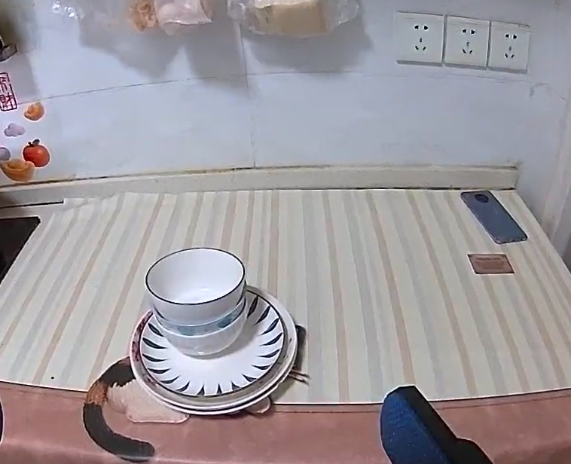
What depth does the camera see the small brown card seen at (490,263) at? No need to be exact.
Approx. 72 cm

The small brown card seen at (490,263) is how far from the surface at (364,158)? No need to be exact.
Approx. 31 cm

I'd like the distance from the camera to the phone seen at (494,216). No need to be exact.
Approx. 82 cm

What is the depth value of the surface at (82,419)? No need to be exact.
Approx. 49 cm

